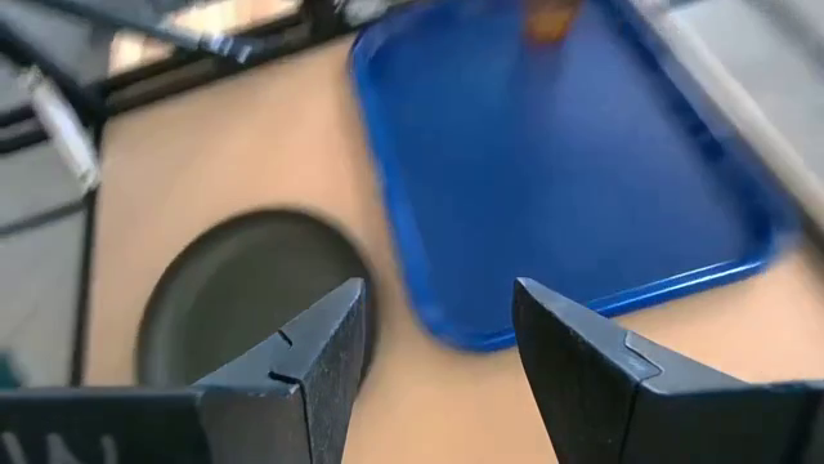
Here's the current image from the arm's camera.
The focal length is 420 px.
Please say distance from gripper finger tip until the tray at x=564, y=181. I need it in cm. The gap is 37.9 cm.
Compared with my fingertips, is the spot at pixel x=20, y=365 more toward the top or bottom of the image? The spot at pixel x=20, y=365 is closer to the bottom edge than the fingertips.
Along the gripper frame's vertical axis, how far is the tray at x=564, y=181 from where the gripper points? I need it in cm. The gripper should go 5.2 cm down.
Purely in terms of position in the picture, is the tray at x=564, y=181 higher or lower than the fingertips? In the picture, the tray at x=564, y=181 appears higher than the fingertips.
